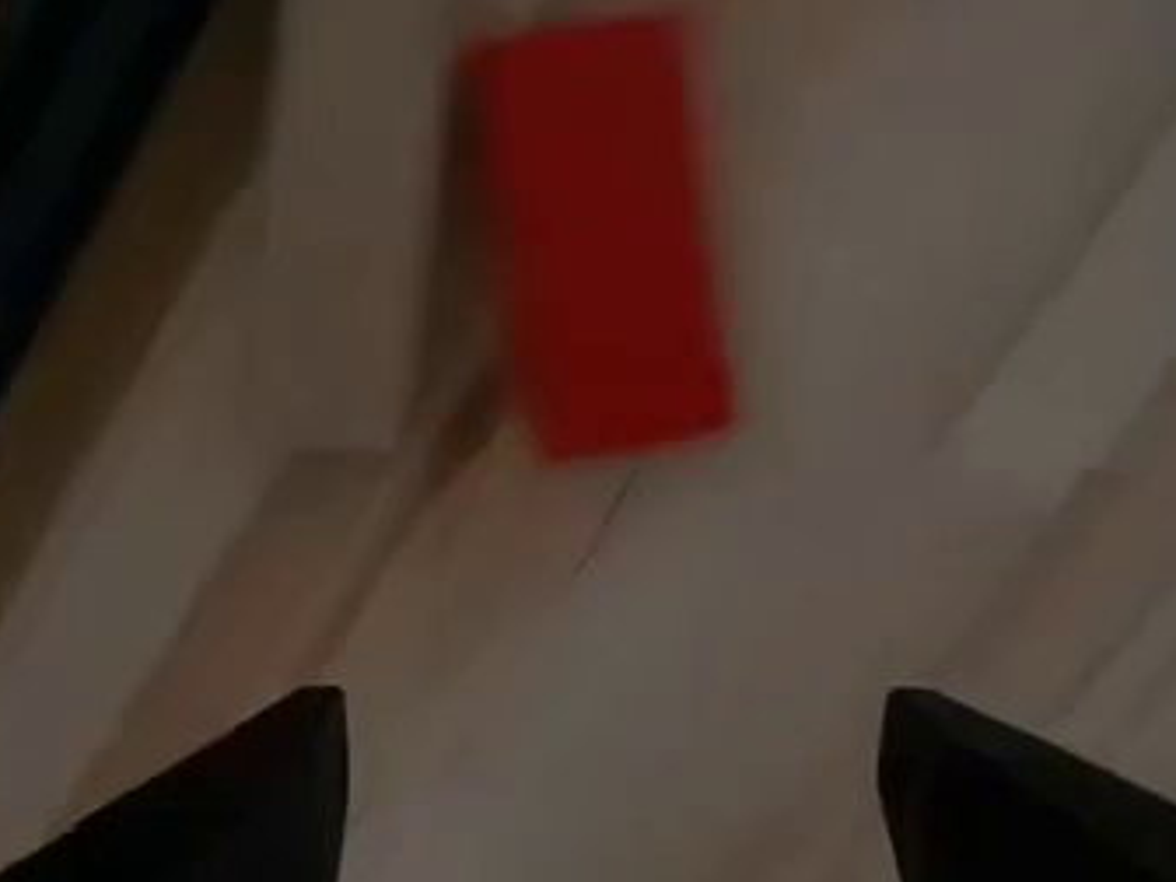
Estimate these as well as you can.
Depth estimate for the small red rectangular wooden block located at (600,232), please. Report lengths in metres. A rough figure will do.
0.16 m
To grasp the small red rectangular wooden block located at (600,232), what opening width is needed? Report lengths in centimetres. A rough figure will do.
3 cm
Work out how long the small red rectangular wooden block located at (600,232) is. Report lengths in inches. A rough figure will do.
2 in
